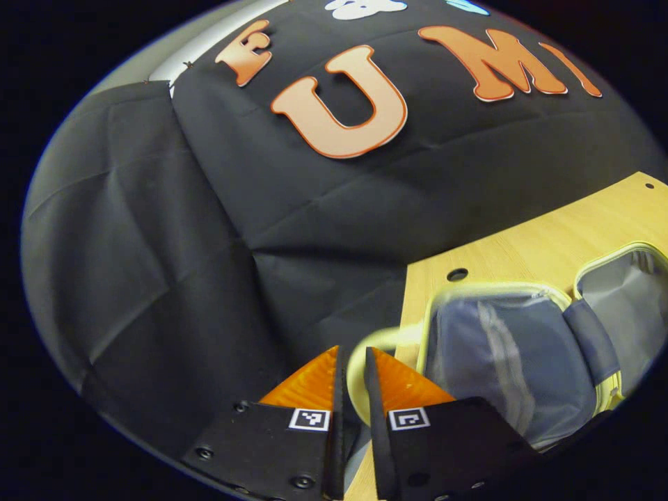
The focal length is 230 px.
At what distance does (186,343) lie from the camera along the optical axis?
0.419 meters

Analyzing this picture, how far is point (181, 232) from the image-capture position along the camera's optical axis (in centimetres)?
51.3

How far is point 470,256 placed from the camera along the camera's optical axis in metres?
0.535

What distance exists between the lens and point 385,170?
517mm

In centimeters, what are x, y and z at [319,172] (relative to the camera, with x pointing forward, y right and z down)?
(55.9, -4.1, -23.4)

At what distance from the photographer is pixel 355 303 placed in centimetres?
70.3

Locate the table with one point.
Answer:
(534, 244)

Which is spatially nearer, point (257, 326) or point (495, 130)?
point (495, 130)

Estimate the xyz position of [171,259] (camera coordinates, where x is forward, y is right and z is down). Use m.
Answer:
(0.481, -0.438, 0.023)

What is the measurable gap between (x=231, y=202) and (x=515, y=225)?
0.860 meters

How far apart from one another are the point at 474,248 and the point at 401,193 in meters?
0.281

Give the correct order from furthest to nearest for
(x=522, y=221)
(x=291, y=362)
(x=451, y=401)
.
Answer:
1. (x=291, y=362)
2. (x=522, y=221)
3. (x=451, y=401)

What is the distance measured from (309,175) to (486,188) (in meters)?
0.473

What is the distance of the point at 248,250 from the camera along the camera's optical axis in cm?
68.7

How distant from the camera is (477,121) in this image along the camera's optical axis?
0.359 meters

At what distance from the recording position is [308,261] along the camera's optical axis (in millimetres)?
692

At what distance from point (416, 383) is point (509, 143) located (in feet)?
2.033

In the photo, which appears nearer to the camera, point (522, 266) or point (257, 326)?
point (522, 266)
